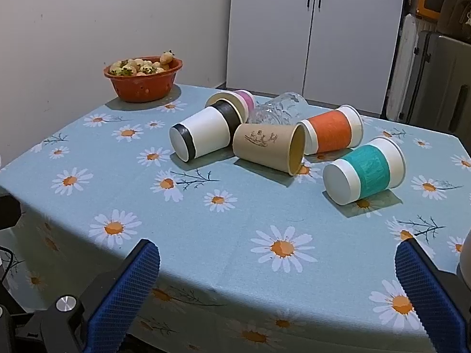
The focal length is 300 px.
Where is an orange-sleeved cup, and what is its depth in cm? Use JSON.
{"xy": [335, 130], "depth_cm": 44.0}
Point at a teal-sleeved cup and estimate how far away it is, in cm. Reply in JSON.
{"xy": [375, 166], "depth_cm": 34.4}
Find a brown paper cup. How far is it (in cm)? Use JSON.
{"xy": [277, 147], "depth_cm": 37.8}
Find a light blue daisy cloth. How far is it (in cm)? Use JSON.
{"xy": [277, 288], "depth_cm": 25.0}
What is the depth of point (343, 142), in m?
0.452
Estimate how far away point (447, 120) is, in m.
1.141
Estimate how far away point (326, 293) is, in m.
0.247
